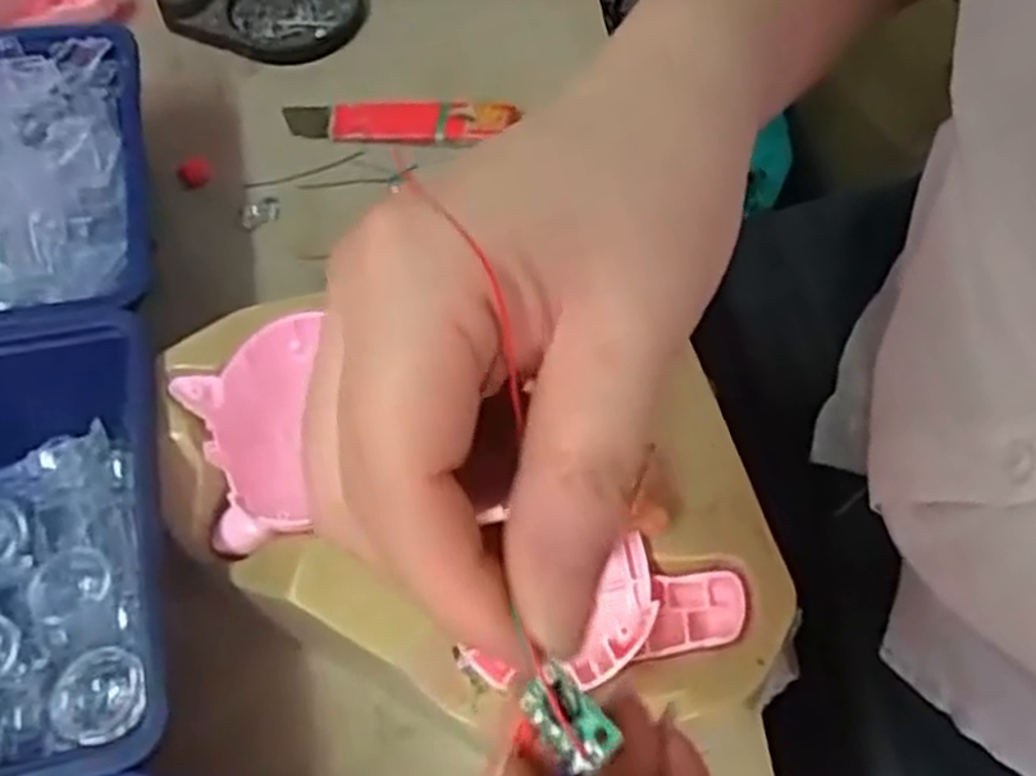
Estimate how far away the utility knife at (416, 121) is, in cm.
42.5
